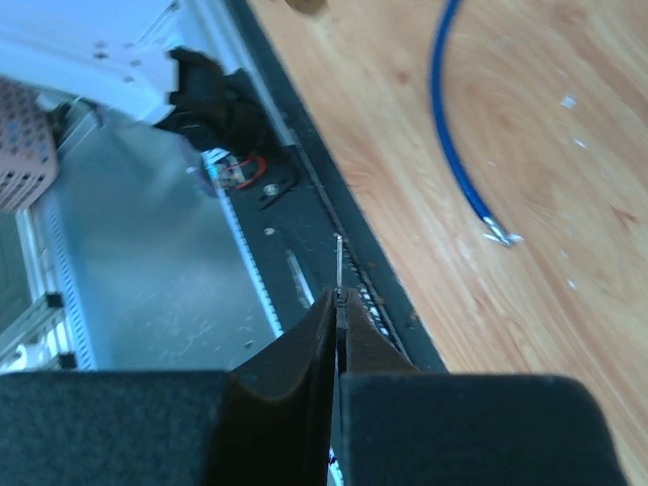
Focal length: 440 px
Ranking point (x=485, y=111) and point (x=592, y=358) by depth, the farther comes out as point (x=485, y=111).
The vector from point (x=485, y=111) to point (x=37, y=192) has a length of 795 mm.
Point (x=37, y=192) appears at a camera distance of 830 mm.
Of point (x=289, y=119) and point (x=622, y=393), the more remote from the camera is point (x=289, y=119).
